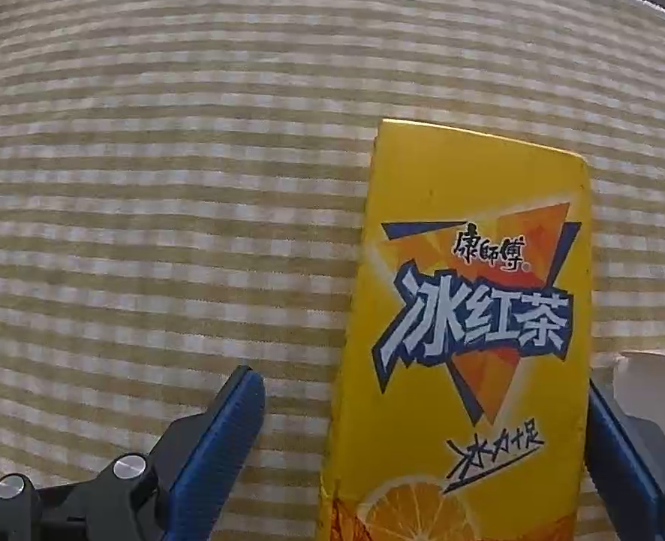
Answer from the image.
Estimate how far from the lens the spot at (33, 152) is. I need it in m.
0.144 m
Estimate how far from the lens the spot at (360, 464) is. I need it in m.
0.085 m
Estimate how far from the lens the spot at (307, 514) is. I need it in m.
0.116 m
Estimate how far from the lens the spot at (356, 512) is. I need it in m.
0.082 m
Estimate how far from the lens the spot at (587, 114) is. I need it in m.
0.147 m
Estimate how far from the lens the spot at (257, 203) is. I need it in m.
0.138 m
